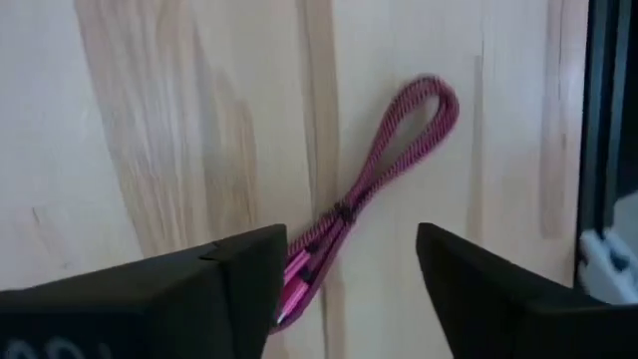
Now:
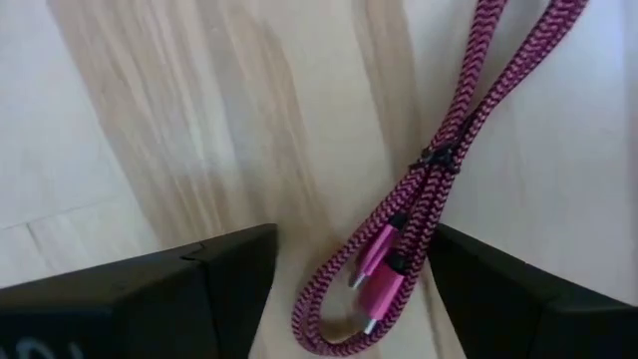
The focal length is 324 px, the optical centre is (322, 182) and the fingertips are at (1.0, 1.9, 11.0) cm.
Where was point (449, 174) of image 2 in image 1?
[348, 222]
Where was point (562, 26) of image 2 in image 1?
[435, 139]
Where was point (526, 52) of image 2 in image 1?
[409, 153]
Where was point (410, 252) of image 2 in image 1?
[315, 271]
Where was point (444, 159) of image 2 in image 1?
[346, 213]
